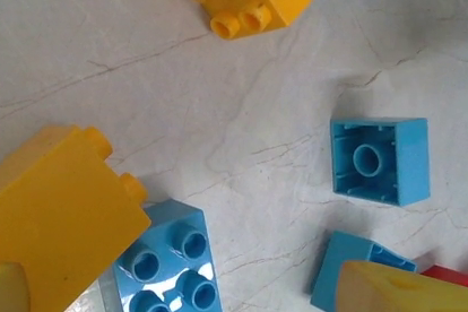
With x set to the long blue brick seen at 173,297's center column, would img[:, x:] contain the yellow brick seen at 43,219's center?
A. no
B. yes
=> A
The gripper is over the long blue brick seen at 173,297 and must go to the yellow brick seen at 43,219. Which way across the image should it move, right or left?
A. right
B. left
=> B
